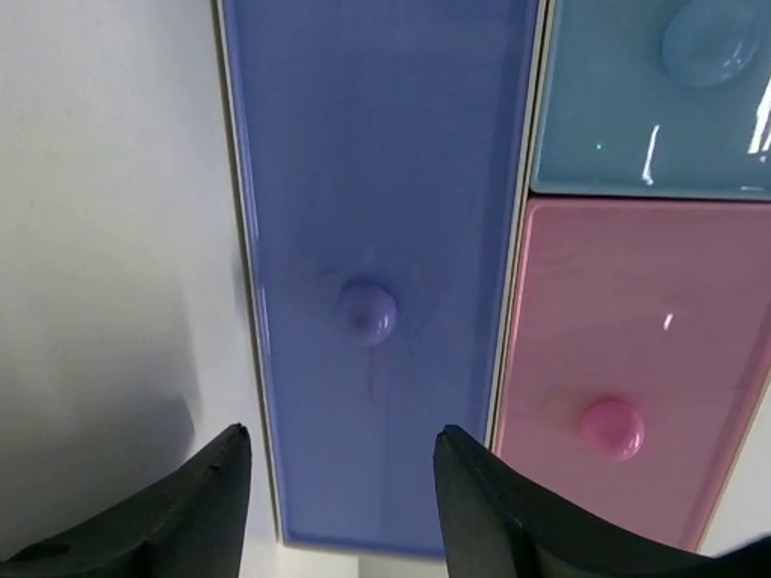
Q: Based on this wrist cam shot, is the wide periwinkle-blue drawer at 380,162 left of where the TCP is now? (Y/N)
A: N
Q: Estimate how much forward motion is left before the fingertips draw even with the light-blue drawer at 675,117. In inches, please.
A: Around 2.3 inches
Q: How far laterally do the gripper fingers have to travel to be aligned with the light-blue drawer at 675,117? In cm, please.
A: Right: 8.3 centimeters
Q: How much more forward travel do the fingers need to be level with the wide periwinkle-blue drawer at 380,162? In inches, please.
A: Around 2.6 inches
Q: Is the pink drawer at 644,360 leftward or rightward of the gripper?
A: Right
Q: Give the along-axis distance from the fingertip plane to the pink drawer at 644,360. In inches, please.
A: Around 1.4 inches
